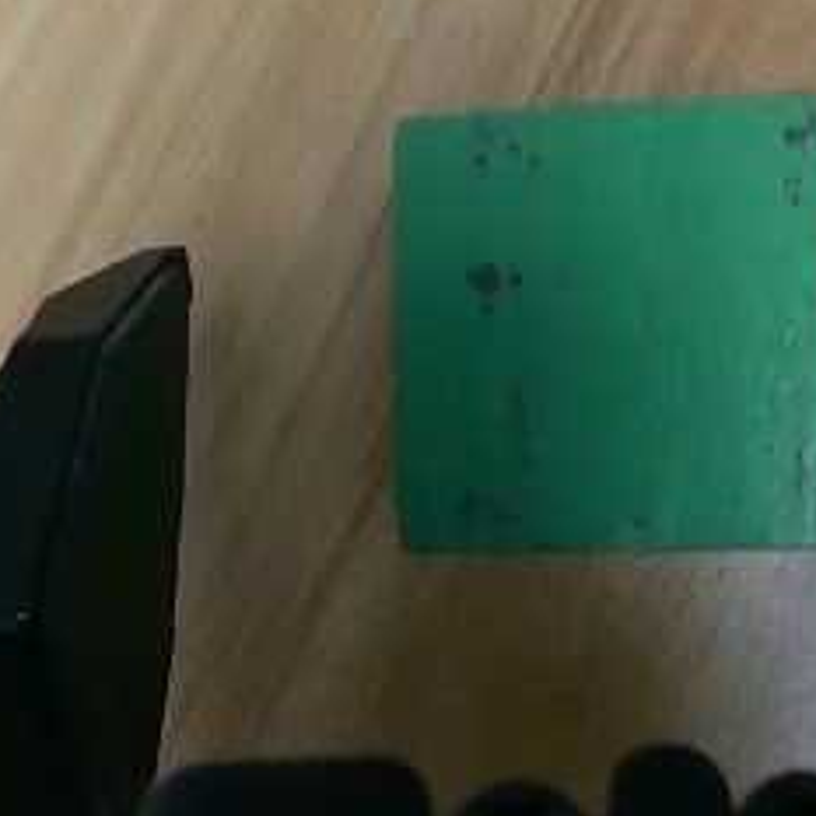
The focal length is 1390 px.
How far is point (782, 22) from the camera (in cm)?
17.3
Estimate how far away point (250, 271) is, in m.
0.176
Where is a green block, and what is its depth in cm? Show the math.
Location: (625, 278)
Edges: (621, 107), (634, 548)
Apparent size = √((634 - 621)² + (548 - 107)²) = 441 px
Actual size ≈ 4.0 cm
Distance from the camera = focal length × actual size / apparent size = 1390 × 4.0 / 441 = 12.6 cm
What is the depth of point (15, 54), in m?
0.189
